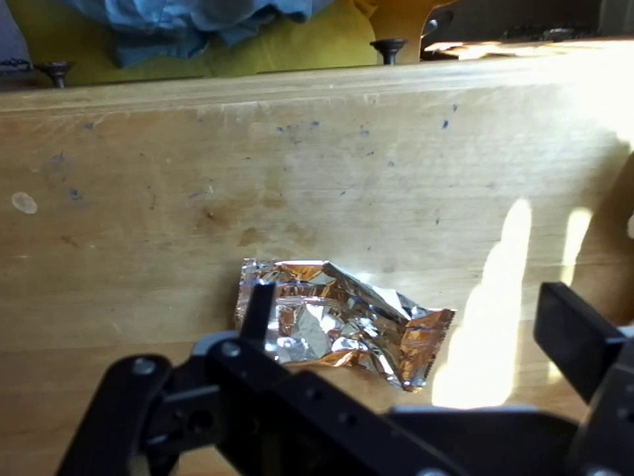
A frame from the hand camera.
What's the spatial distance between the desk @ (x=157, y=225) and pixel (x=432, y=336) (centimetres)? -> 21.5 cm.
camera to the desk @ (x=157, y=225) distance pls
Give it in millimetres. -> 348 mm.
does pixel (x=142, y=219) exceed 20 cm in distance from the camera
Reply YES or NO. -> YES.
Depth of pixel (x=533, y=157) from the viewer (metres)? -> 0.333 m.
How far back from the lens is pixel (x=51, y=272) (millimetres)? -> 361 mm.
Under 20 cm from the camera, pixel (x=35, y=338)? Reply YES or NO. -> NO.
